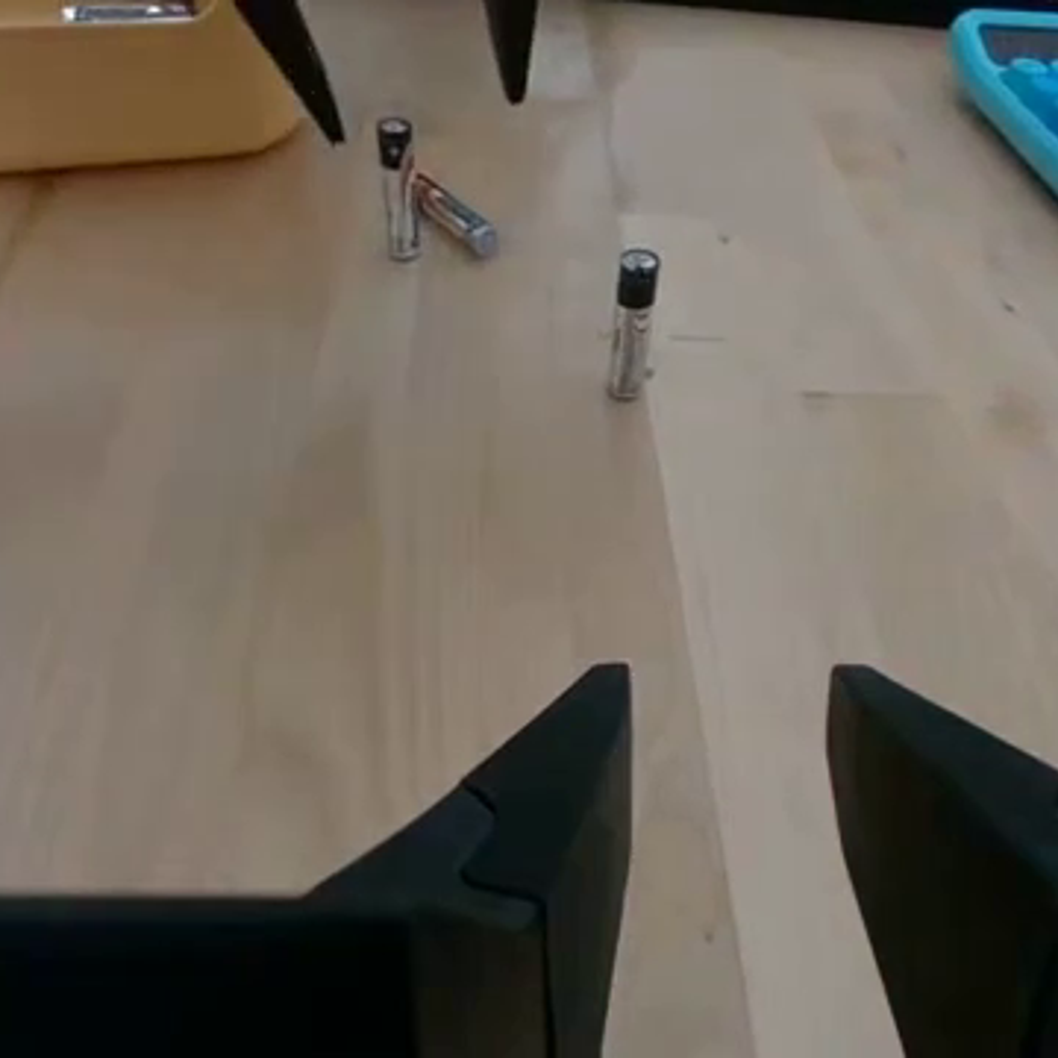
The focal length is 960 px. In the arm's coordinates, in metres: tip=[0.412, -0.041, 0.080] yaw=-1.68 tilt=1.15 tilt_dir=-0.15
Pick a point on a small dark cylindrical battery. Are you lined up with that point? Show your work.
Small dark cylindrical battery: pixel (636, 283)
Going straight down, the gripper lands at: (660, 973)
Error right in the picture ≈ -0.010 m
Error up in the picture ≈ 0.156 m
Picture right, in the arm's axes = (cos(yaw), sin(yaw)) = (cos(-1.68), sin(-1.68)) = (-0.109, -0.994)
Picture up, in the arm's axes = (-sin(yaw), cos(yaw)) = (0.994, -0.109)
Move = error right × picture right + error up × picture up = -0.010 × (-0.109, -0.994) + 0.156 × (0.994, -0.109) = (0.156, -0.007) m
Target = tip + move = (0.412, -0.041) + (0.156, -0.007) = (0.568, -0.048) m
Length of the move = √(0.156² + (-0.007)²) = 0.156 m
Lined up (within 0.02 m)? 0.156 ≥ 0.02, so no
